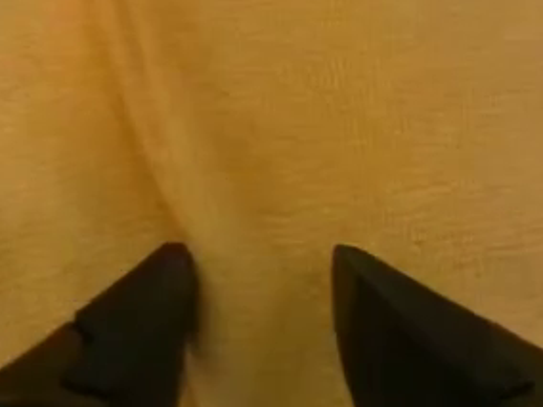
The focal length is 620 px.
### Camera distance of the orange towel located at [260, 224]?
11.7 centimeters

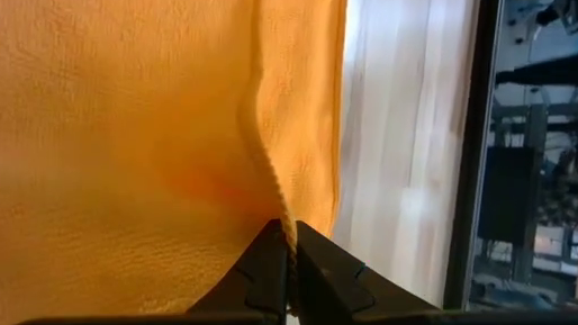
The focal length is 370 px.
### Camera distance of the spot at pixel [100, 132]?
12.4 centimeters

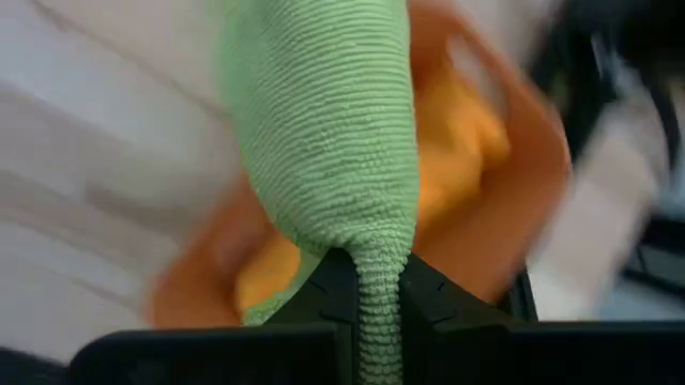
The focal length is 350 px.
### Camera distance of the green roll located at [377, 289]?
7.7 centimeters

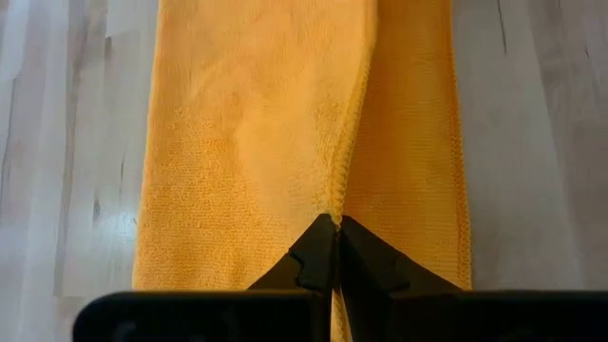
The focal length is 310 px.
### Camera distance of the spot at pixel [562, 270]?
13.0 centimeters

